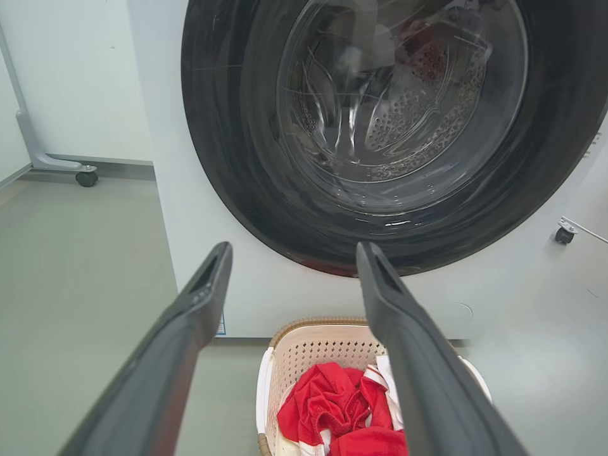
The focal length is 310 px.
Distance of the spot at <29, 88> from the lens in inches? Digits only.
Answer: 38.3
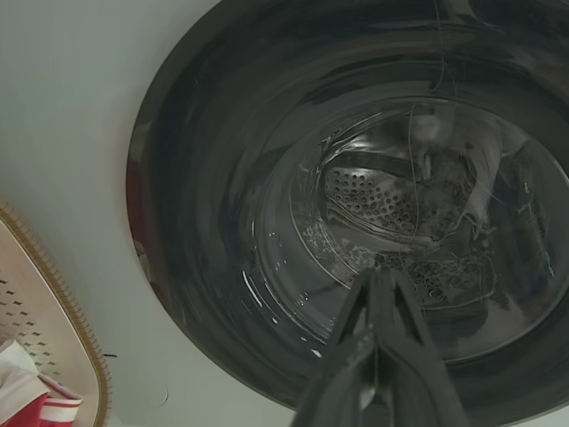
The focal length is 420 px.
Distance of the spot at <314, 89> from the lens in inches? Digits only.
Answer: 13.0
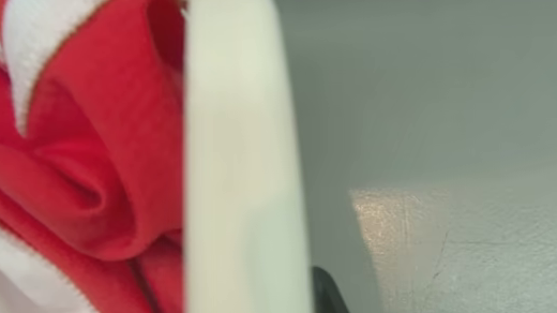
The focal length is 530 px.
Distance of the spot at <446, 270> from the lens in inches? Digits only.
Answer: 7.2
